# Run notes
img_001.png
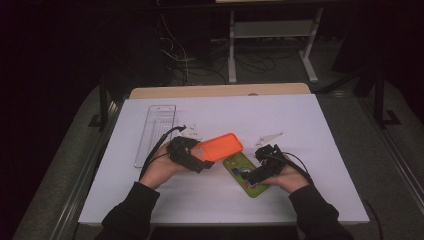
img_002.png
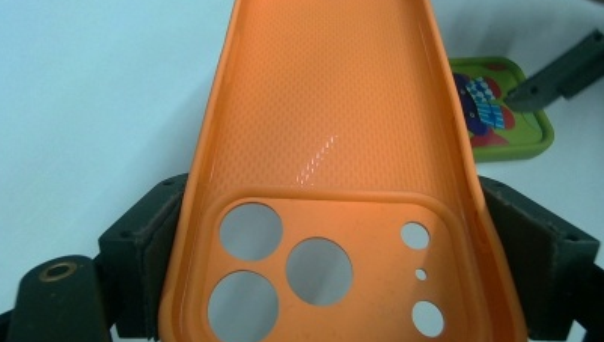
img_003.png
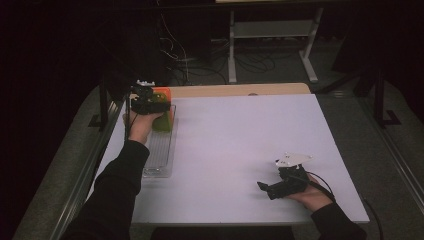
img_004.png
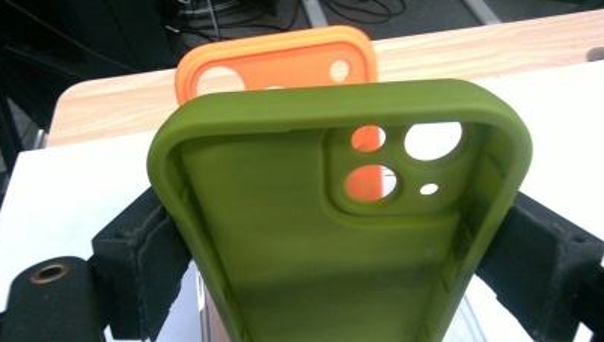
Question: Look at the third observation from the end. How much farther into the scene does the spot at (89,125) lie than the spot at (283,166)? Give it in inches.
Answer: Around 4.0 inches

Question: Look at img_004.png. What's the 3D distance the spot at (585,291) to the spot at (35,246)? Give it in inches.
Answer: Around 10.8 inches

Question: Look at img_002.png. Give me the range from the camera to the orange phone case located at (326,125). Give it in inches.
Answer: Around 4.0 inches

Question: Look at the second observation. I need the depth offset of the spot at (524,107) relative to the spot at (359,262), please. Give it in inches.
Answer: Around 2.4 inches

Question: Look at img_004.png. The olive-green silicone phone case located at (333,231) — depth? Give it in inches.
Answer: Around 3.3 inches

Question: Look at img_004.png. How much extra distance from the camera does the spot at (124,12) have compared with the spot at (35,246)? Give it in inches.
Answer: Around 32.1 inches

